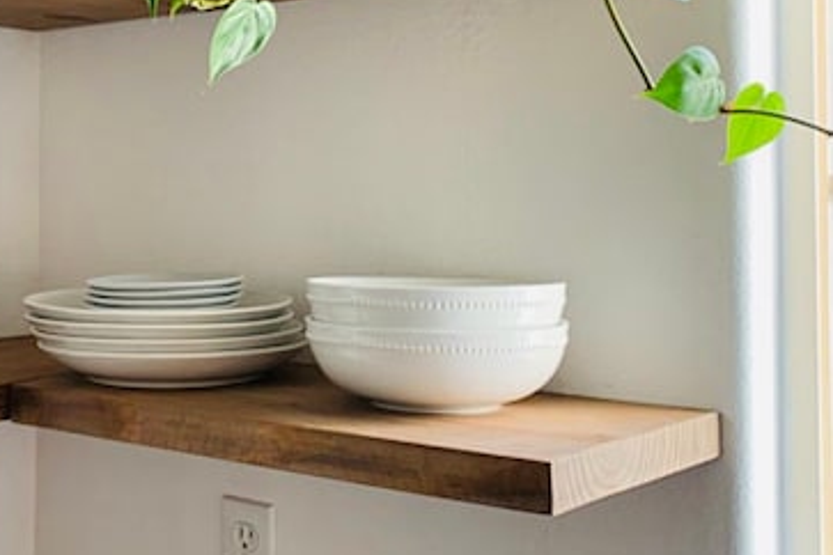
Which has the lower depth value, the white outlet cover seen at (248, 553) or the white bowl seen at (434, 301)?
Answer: white bowl
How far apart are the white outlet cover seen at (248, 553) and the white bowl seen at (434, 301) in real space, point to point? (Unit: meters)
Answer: 0.50
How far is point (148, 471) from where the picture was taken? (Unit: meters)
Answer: 2.15
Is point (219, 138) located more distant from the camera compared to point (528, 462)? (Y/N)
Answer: Y.
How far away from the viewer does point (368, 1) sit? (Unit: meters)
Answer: 1.98
